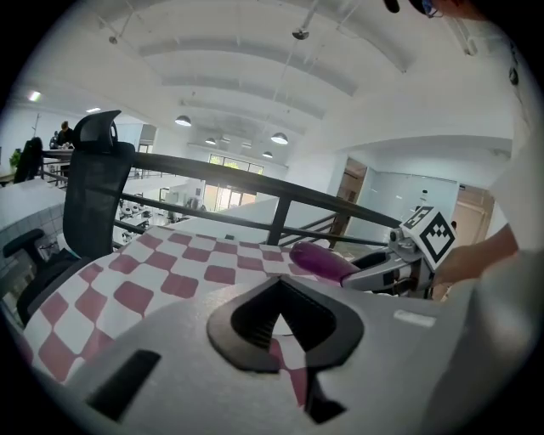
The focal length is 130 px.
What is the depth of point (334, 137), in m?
2.844
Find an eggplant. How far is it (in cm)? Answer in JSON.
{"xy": [322, 261], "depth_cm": 18.5}
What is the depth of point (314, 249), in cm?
19.3
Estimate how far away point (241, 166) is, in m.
5.849
